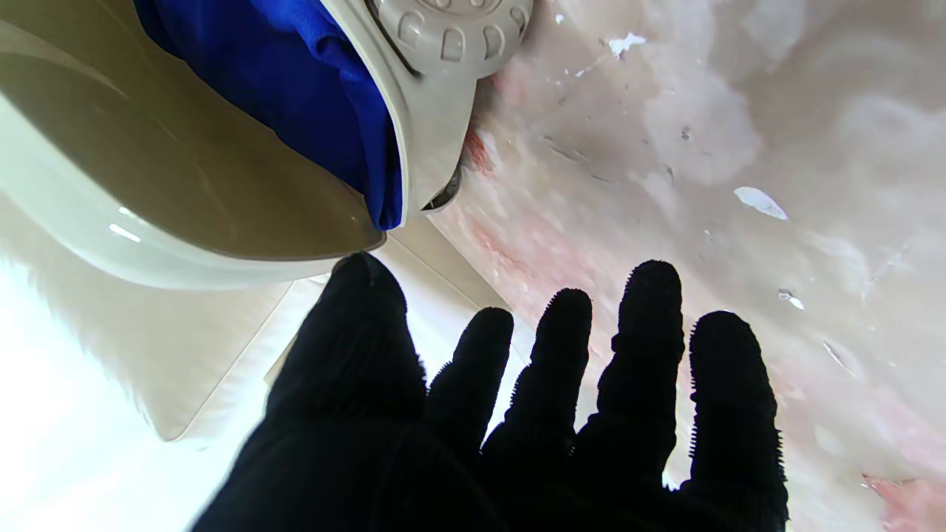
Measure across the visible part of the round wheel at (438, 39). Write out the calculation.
Actual span ≈ 4.5 cm
Edges: (392, 39), (521, 39)
Apparent span = 521 - 392 = 129 px
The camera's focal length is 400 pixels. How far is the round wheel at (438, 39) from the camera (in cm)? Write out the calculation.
Distance from the camera = focal length · actual span / apparent span = 400 · 4.5 / 129 = 14.0 cm
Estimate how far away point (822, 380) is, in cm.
17.2
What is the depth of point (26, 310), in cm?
43.8
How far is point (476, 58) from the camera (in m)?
0.137
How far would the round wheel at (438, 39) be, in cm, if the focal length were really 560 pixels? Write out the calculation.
Distance from the camera = focal length · actual span / apparent span = 560 · 4.5 / 129 = 19.5 cm
